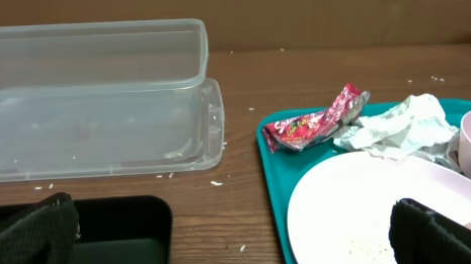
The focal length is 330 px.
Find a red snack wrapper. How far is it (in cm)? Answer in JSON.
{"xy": [298, 133], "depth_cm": 36.4}
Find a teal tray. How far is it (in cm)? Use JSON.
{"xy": [287, 164], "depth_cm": 34.7}
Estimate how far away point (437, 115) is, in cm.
36.2
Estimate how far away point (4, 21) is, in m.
0.572
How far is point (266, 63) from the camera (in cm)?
56.9
